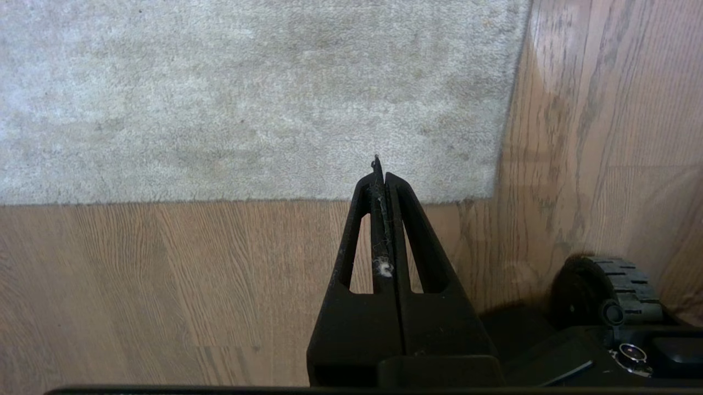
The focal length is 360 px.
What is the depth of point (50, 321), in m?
0.61
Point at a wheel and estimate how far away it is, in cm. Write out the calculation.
Position in the image: (596, 278)
Endpoints: (551, 292), (652, 288)
Size in pixels = √((652 - 551)² + (292 - 288)²) = 101 px
Physical size ≈ 14.0 cm
Depth = focal length × physical size / size in pixels = 360 × 14.0 / 101 = 49.9 cm
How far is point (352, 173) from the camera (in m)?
0.47
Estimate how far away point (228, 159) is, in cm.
47.3
